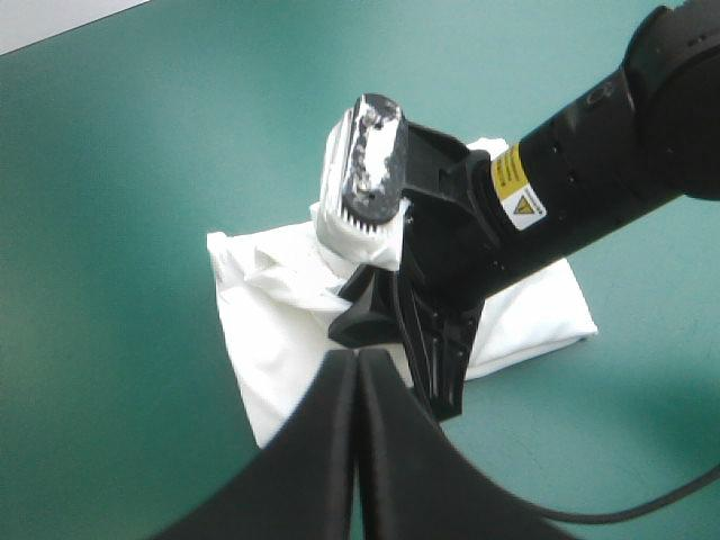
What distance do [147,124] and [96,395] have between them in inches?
9.12

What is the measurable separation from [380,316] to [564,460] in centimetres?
19.2

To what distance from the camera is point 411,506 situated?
6.4 centimetres

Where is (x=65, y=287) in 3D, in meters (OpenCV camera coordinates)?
(-0.225, 0.035, 0.436)

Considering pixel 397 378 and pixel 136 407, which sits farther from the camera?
pixel 136 407

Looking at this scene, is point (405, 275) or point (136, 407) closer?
point (405, 275)

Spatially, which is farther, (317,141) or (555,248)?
(317,141)

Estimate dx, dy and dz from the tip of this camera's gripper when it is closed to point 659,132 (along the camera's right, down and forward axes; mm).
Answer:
(109, -72, 84)

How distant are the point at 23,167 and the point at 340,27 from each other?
0.308m

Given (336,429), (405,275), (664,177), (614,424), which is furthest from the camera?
(614,424)

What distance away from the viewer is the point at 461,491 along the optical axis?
68mm

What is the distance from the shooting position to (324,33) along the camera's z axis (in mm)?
533

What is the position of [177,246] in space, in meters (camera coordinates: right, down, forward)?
(-0.143, 0.004, 0.449)

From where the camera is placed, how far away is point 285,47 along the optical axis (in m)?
0.525

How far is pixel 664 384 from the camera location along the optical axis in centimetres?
41.4

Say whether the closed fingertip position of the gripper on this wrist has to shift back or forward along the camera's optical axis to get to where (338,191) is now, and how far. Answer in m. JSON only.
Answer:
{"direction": "forward", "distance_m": 0.110}

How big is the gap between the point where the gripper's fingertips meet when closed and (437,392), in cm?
17.5

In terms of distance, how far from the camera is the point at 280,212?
46.1 centimetres

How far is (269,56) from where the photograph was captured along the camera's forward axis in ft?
1.710

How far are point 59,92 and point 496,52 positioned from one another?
1.318ft

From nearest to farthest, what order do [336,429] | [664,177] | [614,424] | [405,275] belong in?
[336,429], [664,177], [405,275], [614,424]

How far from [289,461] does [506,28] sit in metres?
0.541

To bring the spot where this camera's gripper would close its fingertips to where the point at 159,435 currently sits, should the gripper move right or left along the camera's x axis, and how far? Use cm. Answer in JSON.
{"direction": "left", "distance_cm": 14.0}

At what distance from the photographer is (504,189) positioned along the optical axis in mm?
259

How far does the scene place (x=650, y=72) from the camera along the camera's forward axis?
0.202 meters

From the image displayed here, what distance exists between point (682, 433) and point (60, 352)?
1.495 ft

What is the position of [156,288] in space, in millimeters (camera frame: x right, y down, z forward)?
(-155, 36, 436)
